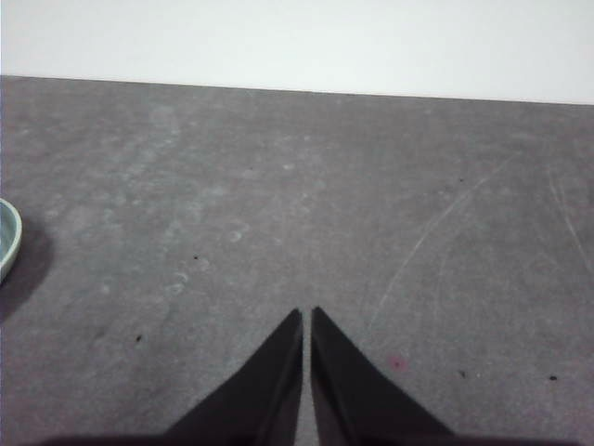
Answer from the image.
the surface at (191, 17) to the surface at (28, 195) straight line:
38.3 cm
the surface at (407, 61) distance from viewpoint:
65.2 cm
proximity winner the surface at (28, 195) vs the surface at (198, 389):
the surface at (198, 389)
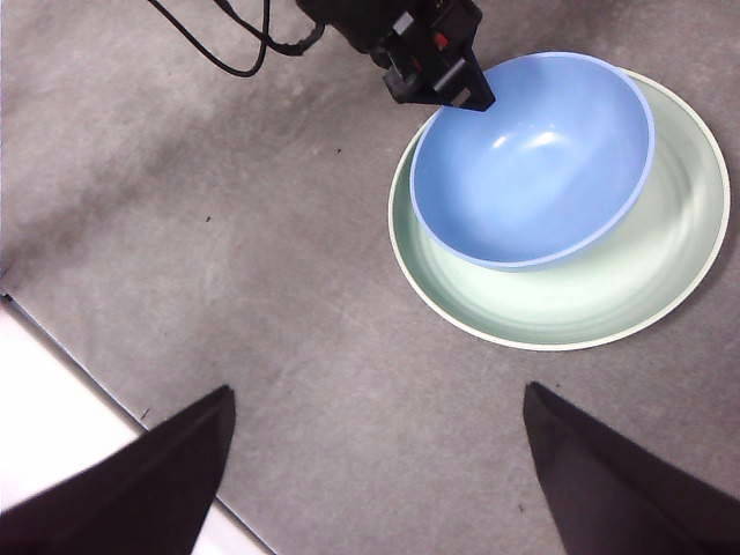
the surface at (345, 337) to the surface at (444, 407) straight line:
8.3 cm
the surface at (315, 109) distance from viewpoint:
43.4 cm
